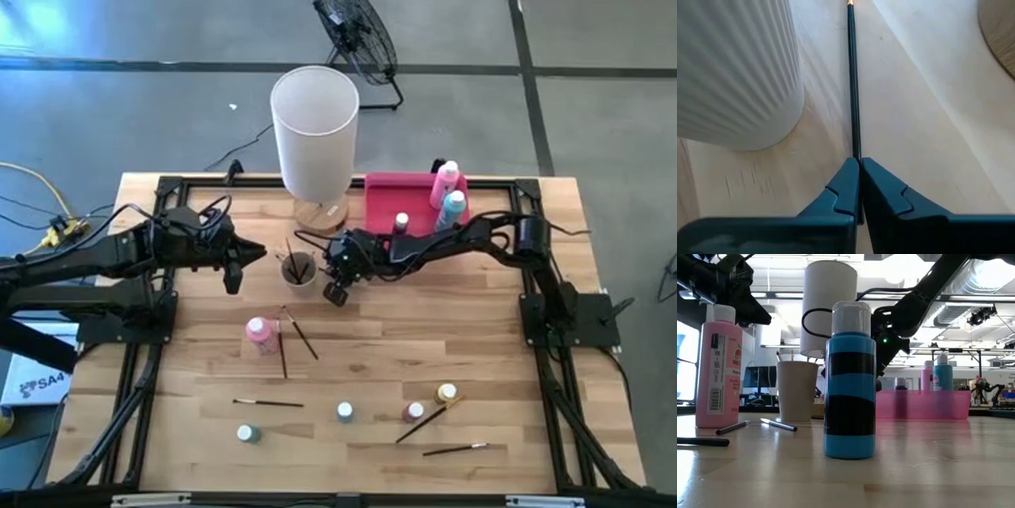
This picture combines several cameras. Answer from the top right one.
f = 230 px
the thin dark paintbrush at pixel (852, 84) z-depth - 102 millimetres.
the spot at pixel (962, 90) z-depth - 102 millimetres.
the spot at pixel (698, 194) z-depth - 89 millimetres.
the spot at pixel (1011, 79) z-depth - 104 millimetres.
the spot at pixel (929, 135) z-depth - 96 millimetres.
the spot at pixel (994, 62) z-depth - 106 millimetres.
